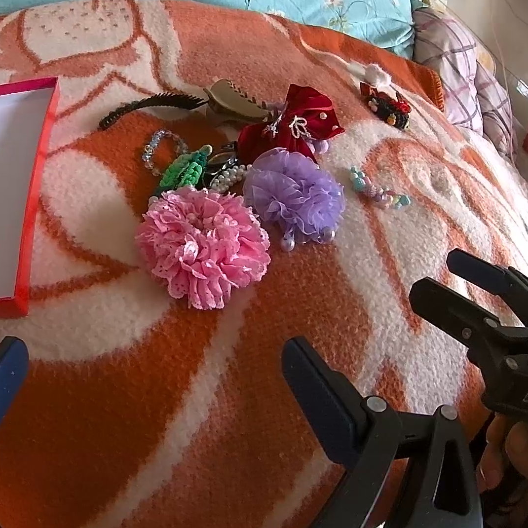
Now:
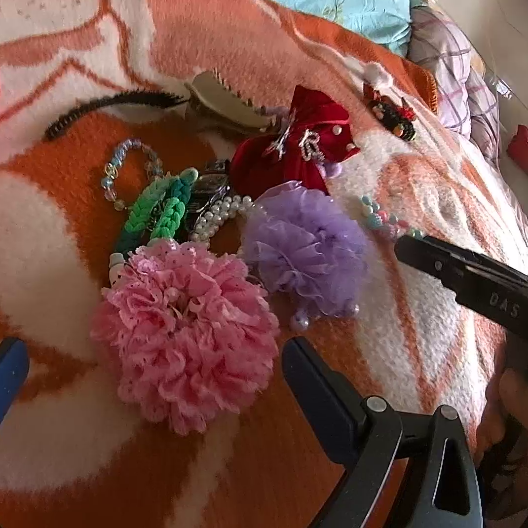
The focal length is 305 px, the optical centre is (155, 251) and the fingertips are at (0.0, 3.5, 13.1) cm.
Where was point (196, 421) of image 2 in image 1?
[208, 298]
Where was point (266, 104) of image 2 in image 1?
[267, 101]
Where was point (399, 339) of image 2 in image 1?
[378, 264]
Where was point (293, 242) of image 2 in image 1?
[279, 186]
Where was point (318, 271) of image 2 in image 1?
[296, 203]
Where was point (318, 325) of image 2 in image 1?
[304, 248]
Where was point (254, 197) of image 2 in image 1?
[253, 162]
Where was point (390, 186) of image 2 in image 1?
[378, 162]
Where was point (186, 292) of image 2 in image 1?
[201, 215]
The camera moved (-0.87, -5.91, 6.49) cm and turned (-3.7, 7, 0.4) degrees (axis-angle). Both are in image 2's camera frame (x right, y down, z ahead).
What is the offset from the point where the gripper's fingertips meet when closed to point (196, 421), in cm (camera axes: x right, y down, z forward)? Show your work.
In image 1: (208, 298)
Lens distortion: too large to triangulate
Depth ≈ 11.7 cm
Right of the camera ≈ 1.8 cm
Down from the camera ≈ 7.4 cm
Offset = (right, down, depth) - fingertips = (1.8, 7.4, 11.7) - (0.0, 3.5, 13.1) = (1.8, 3.9, -1.4) cm
Would closing now pinch that exact spot? no
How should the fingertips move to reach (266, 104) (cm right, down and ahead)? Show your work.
In image 1: (267, 101)
Lens distortion: too large to triangulate
Depth ≈ 26.6 cm
Right of the camera ≈ 11.1 cm
Down from the camera ≈ -14.7 cm
Offset = (right, down, depth) - fingertips = (11.1, -14.7, 26.6) - (0.0, 3.5, 13.1) = (11.1, -18.2, 13.5) cm
Would closing now pinch that exact spot? no
